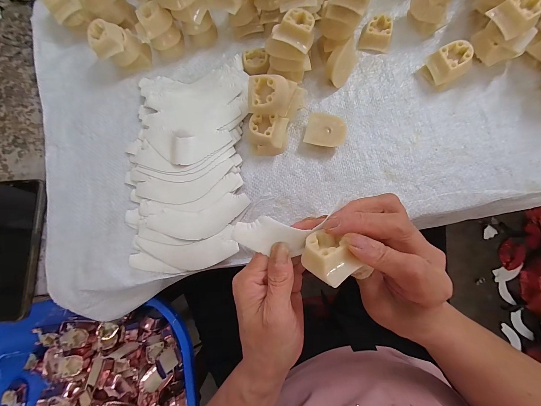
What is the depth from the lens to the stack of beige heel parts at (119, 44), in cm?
29.6
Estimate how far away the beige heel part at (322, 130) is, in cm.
28.2
